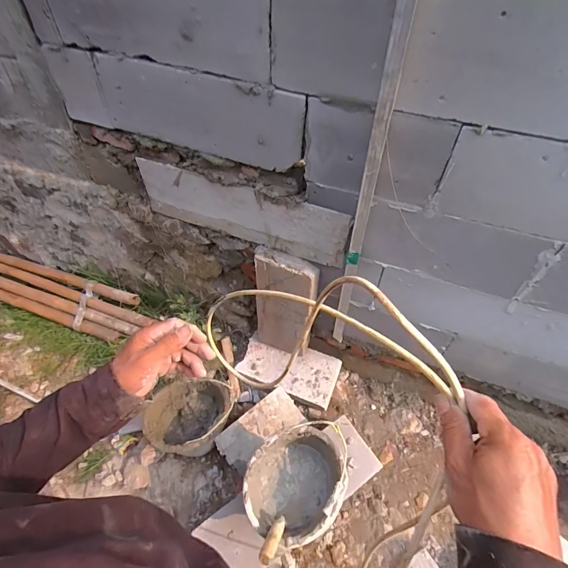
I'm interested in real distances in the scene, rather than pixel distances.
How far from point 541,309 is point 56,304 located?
1.951 meters

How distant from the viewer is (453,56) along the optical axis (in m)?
0.596

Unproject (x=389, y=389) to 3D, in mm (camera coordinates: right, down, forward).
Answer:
(409, 409, 1322)

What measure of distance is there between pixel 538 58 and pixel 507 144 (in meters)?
0.139

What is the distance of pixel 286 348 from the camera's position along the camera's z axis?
4.373ft

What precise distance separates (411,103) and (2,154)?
5.157 ft

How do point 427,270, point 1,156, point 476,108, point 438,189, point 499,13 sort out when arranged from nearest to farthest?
1. point 499,13
2. point 476,108
3. point 438,189
4. point 427,270
5. point 1,156

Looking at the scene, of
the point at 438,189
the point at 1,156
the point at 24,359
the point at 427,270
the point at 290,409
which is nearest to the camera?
the point at 438,189

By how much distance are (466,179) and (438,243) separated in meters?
0.182

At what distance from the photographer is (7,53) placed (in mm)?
1019

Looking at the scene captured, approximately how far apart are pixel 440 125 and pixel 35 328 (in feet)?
6.370

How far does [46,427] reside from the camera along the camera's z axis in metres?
0.351

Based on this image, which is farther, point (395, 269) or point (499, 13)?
point (395, 269)

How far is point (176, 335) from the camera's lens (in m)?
0.386

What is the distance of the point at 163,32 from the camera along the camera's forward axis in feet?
2.475

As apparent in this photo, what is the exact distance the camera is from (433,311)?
3.362 feet

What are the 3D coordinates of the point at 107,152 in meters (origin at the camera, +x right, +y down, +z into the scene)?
(-0.584, -0.435, 1.121)

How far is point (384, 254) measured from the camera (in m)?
0.942

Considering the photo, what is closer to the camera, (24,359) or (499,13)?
(499,13)

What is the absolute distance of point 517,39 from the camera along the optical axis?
0.551 meters

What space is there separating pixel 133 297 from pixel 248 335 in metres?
0.565

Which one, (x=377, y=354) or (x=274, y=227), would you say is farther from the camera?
(x=377, y=354)

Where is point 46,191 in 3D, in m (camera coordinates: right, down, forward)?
(-0.935, -0.364, 1.335)
